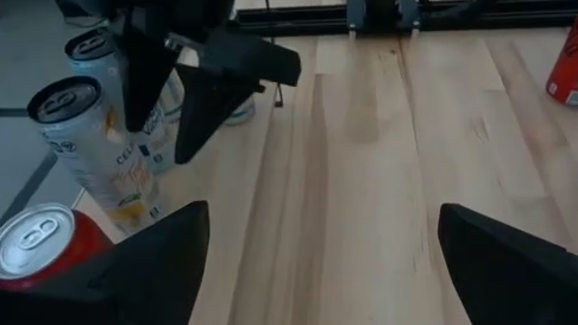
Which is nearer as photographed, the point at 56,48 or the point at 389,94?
the point at 389,94

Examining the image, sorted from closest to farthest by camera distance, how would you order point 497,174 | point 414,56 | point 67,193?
point 497,174 → point 414,56 → point 67,193

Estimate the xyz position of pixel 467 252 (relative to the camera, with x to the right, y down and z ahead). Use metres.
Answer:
(0.045, 0.023, 0.096)

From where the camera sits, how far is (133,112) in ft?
0.99

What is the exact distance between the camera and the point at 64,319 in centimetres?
4.5

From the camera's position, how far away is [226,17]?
252mm

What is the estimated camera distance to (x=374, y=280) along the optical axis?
1.244ft

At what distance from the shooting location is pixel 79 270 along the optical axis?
0.06m

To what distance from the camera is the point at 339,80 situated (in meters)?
0.60

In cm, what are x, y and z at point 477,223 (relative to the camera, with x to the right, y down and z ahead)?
(4.6, 1.5, 9.3)

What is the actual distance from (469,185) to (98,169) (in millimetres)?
387

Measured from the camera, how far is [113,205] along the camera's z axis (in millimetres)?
349

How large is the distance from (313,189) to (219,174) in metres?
0.11

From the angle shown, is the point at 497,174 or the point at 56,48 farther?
the point at 56,48

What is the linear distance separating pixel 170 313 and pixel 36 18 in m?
3.51

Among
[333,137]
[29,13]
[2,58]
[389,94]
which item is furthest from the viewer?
[29,13]

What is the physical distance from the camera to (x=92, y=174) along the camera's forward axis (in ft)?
1.04

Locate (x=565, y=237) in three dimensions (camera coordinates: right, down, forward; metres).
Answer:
(0.286, 0.077, 0.387)

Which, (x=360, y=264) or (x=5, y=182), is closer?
(x=360, y=264)

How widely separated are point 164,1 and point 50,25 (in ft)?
10.31

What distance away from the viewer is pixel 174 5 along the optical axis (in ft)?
0.78

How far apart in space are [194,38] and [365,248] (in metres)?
0.27

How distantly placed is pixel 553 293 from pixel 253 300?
0.34 metres
